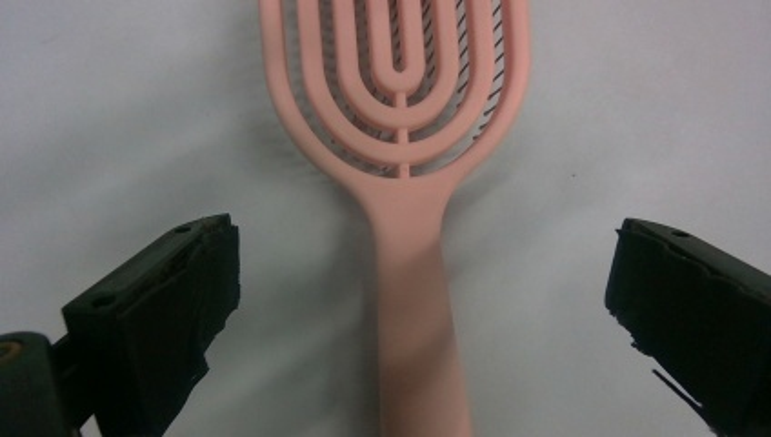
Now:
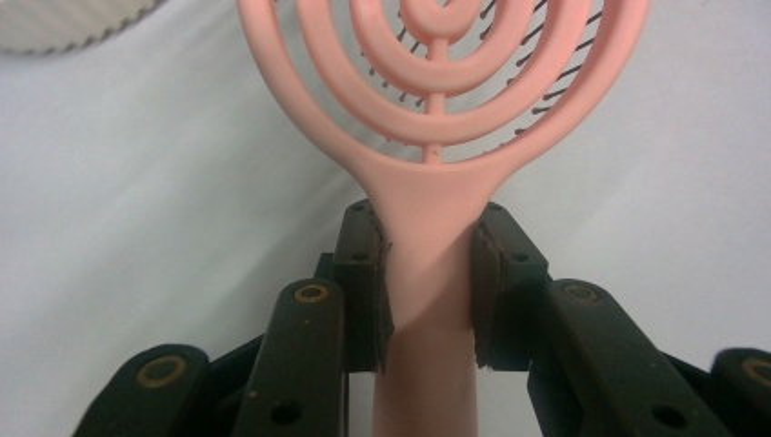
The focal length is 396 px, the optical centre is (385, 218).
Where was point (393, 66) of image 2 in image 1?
moved
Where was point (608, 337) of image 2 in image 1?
on the gripper
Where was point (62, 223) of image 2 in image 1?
[185, 57]
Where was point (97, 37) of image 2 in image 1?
out of view
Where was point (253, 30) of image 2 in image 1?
moved
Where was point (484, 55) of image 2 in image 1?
moved
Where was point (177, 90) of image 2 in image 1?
out of view
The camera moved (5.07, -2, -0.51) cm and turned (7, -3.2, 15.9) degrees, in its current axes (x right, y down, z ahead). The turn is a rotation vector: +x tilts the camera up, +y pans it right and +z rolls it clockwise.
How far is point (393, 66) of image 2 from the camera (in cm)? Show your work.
Same point in image 1: it moved, so can't triangulate
Depth by eye ≈ 6.4 cm
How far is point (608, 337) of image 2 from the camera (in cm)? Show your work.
Same point in image 1: it moves with the camera, so can't triangulate
Depth by eye ≈ 5.7 cm
